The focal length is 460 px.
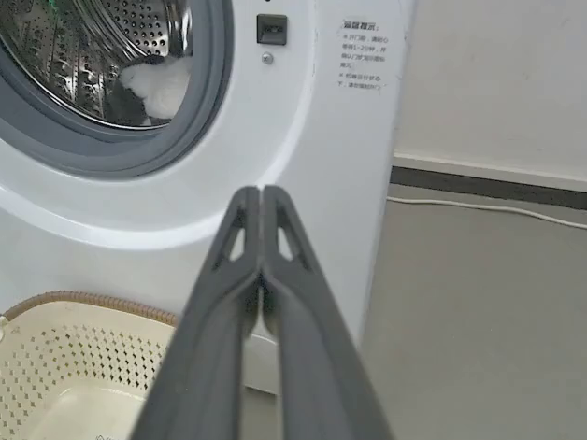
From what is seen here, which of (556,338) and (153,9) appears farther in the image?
(556,338)

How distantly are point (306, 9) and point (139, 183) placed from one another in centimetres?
24.8

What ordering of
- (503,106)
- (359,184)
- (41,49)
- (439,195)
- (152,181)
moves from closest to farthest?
(359,184)
(152,181)
(41,49)
(503,106)
(439,195)

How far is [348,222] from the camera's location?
1.296ft

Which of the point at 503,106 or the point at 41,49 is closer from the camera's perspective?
the point at 41,49

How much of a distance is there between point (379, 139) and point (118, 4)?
19.27 inches

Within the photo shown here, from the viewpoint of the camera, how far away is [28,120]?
0.475m

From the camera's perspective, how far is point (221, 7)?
0.322 meters

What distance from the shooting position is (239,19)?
0.326 m

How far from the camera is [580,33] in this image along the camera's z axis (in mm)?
745

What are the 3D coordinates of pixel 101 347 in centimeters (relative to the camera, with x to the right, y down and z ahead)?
(-25.0, 16.5, 59.0)

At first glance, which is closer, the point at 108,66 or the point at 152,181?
the point at 152,181

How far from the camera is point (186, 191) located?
0.445m

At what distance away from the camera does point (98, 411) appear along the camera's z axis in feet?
1.957

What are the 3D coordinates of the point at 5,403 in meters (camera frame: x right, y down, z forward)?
(-0.347, 0.221, 0.537)

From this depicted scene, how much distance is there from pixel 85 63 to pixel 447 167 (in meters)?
0.698

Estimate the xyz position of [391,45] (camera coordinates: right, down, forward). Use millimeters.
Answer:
(64, -115, 295)

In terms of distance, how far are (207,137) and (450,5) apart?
1.883 feet

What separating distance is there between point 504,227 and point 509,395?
0.347 metres

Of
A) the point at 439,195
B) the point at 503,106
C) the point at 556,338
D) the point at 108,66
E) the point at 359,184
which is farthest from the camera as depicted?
the point at 439,195

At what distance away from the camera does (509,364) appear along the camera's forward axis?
0.684 meters

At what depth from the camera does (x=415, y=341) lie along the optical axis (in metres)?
0.707
